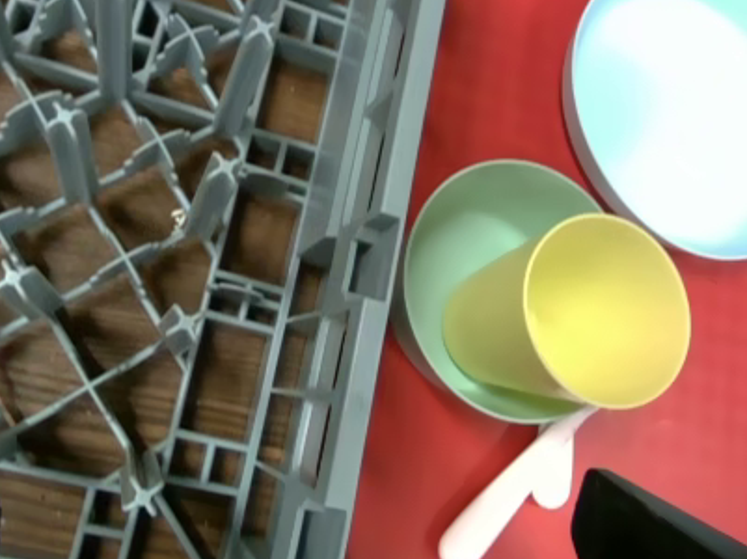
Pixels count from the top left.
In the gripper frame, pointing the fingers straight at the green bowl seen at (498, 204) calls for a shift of 107 mm right and 24 mm down.
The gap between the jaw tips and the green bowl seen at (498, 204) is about 246 mm.
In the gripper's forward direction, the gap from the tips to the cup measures 172 mm.
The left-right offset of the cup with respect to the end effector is 130 mm right.
